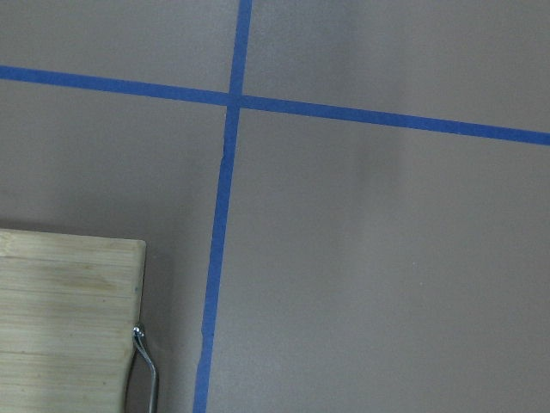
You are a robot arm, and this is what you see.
[request] How far is the metal handle at pixel (146, 360) away from the surface at (12, 79)?
Options: 483 mm | 980 mm | 238 mm
[reply] 238 mm
[request] what is distance of the metal handle at pixel (146, 360) to the camera
Options: 180 mm | 107 mm | 508 mm | 302 mm
[reply] 302 mm
[request] What's the camera depth reading for the surface at (410, 115)?
Options: 523 mm | 839 mm | 326 mm
[reply] 326 mm
[request] Guess how far the surface at (398, 173) is from the lens.
Options: 573 mm | 185 mm | 1010 mm | 325 mm
[reply] 325 mm
[request] Does the surface at (275, 376) fall at a range of less than 700 mm from the camera?
Options: No | Yes
[reply] Yes
[request] In this picture, how far from the camera is the surface at (240, 351)?
Options: 72 mm | 313 mm | 118 mm | 192 mm
[reply] 313 mm
[request] The surface at (240, 351) to the surface at (194, 66), how far?
Options: 120 mm | 227 mm
[reply] 227 mm
